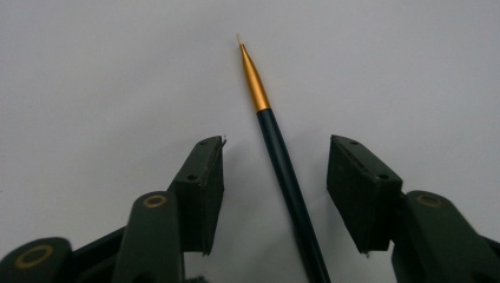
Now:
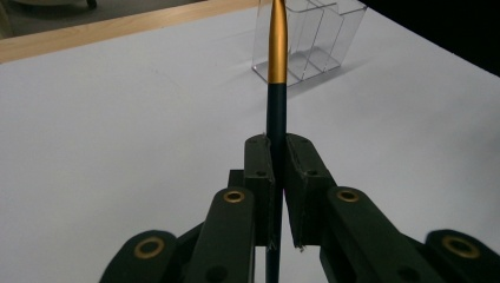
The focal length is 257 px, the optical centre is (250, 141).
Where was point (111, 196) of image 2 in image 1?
[111, 41]
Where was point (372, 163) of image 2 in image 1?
out of view
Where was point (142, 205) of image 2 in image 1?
[161, 50]
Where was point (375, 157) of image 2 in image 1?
out of view
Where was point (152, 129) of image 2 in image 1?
out of view
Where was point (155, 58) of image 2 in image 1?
out of view
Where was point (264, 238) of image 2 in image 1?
on the gripper
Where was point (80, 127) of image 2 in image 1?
out of view
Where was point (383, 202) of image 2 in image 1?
out of view
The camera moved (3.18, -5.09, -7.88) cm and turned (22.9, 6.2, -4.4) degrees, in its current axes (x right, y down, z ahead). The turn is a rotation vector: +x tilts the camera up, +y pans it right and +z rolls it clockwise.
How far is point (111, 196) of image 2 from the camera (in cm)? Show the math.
Match in image 1: (111, 41)
Lens distortion: small
Corrected for the turn = (111, 41) rotated by (-22.9, -6.2, 4.4) degrees = (90, 135)
Shift in y = 135 − 196 = -61 px
Pixels from centre = 135 − 141 = -6 px
Depth = (focal length × move down − pixels from centre × move ahead) ÷ shift = (257 × (-5.09) − (-6) × (-7.88)) ÷ (-61) = (-1308.13 − 47.28) ÷ (-61) = -1355.41 ÷ (-61) = 22.2 cm
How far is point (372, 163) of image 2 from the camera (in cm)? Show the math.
Match in image 1: out of view, so can't triangulate
Estimated depth ≈ 26.7 cm
